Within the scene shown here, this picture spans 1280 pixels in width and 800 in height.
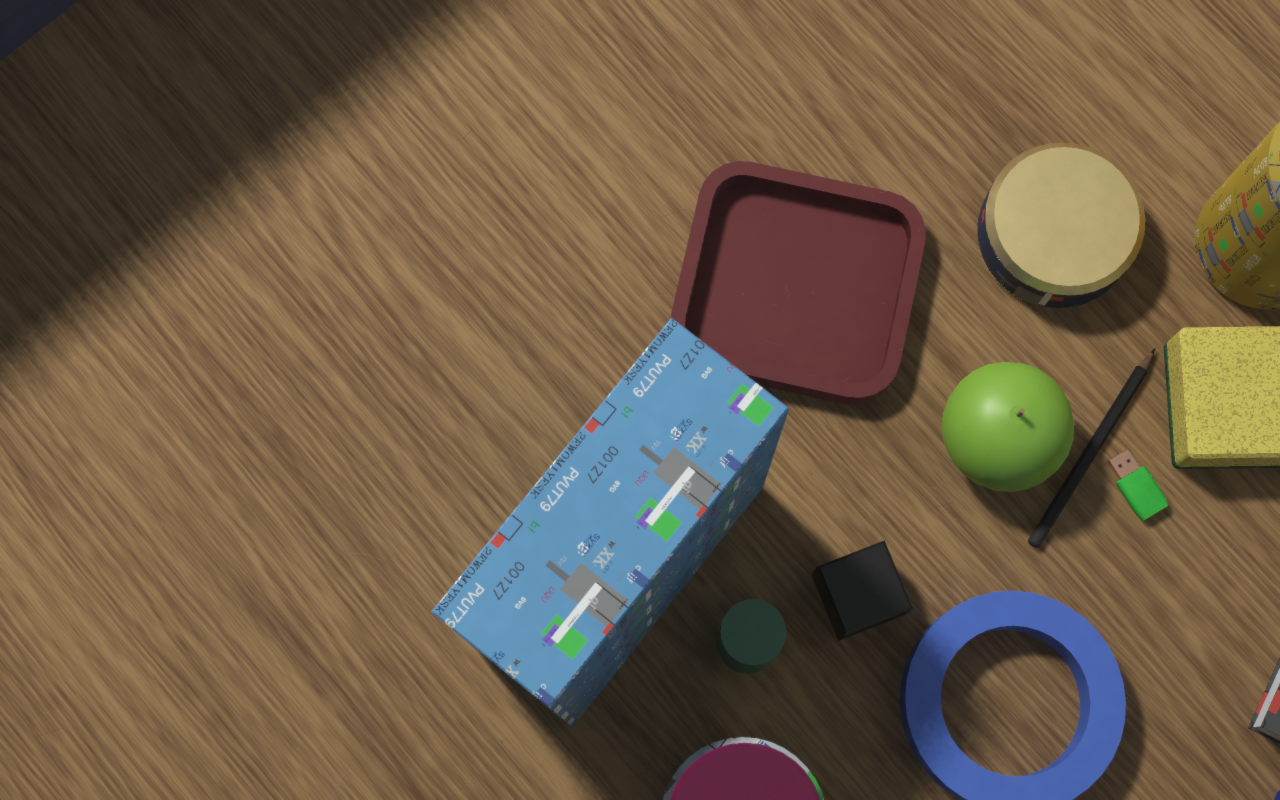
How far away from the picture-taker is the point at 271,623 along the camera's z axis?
39.33 inches

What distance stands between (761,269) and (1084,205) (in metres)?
0.17

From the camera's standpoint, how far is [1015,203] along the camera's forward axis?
1006 mm

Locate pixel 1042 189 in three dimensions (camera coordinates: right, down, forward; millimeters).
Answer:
(214, -112, 1008)

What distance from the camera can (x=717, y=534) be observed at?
0.95 m

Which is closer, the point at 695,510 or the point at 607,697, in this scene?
the point at 695,510

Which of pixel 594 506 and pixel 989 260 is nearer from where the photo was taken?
pixel 594 506

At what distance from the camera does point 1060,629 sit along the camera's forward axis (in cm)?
97.1

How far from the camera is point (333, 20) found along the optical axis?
106.9cm

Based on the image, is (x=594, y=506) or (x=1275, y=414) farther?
(x=1275, y=414)

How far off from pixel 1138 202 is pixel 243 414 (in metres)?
0.49

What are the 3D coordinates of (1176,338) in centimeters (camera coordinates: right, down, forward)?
(28.3, -3.2, 99.9)

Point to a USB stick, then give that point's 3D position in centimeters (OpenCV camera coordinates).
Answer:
[1137, 486], at (26.3, 4.6, 100.2)

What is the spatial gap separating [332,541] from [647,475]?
0.27 metres

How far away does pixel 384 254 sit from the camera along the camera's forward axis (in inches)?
40.96

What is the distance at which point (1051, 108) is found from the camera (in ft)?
3.46

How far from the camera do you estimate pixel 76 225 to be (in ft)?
3.43

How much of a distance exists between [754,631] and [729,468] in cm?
15.5
